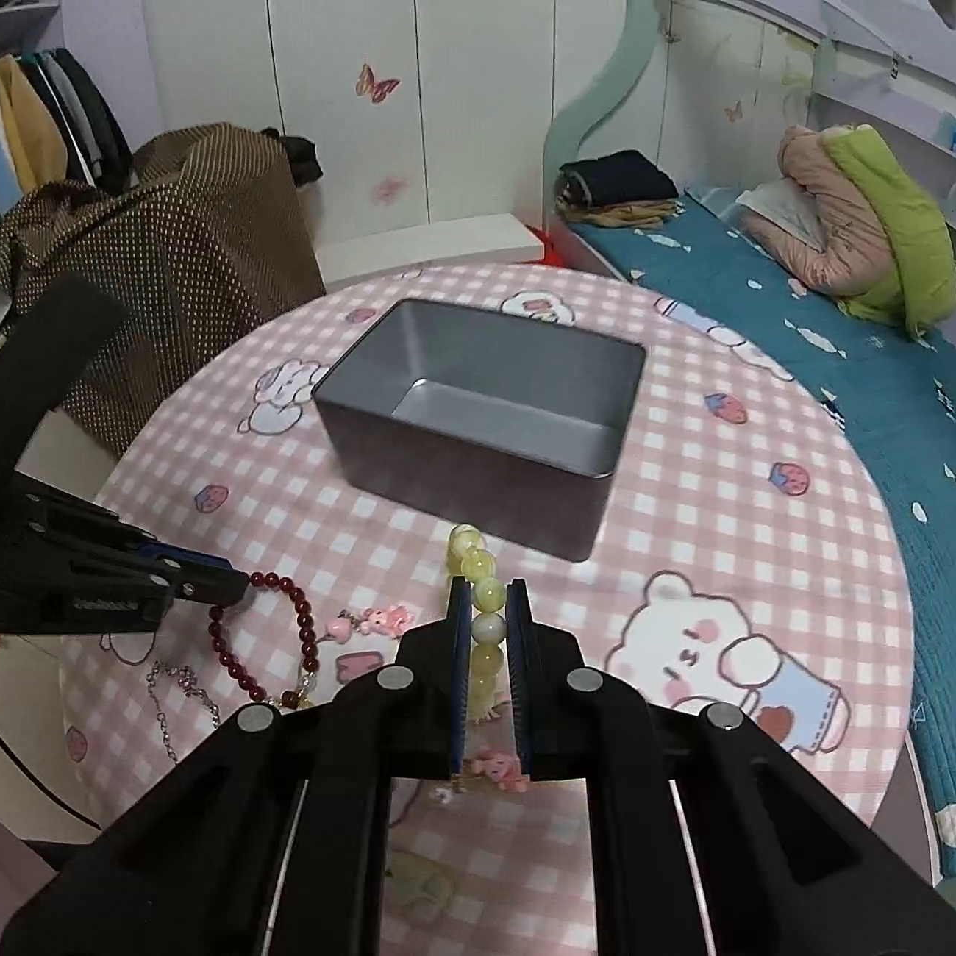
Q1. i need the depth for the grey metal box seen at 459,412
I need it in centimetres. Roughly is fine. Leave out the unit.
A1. 28

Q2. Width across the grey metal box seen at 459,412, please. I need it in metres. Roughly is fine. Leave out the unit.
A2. 0.11

